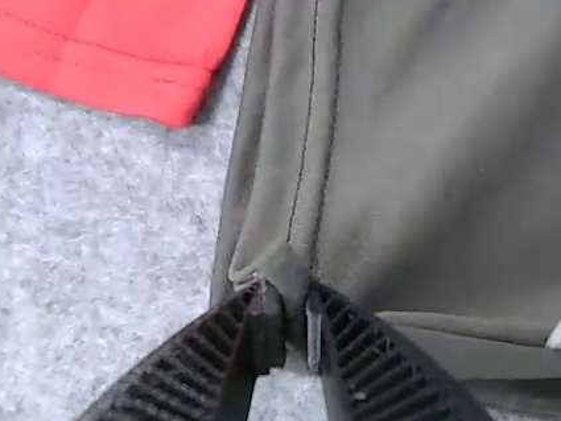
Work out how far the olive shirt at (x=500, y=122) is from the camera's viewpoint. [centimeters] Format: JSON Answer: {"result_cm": 15.0}
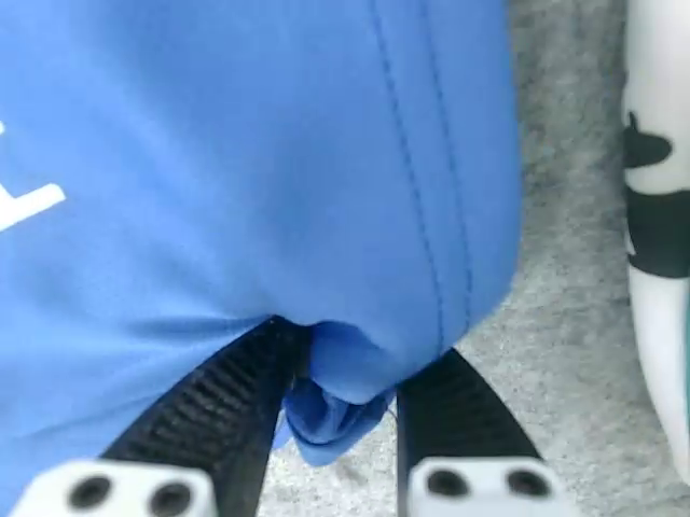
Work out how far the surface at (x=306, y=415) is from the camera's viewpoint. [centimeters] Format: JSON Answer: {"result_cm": 12.5}
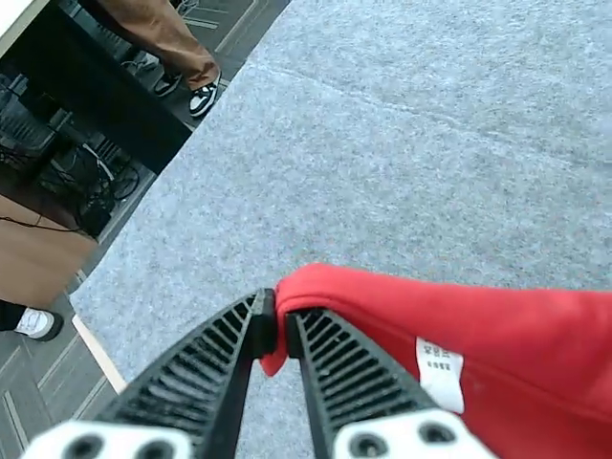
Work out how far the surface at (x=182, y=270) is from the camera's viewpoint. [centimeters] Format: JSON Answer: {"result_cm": 37.4}
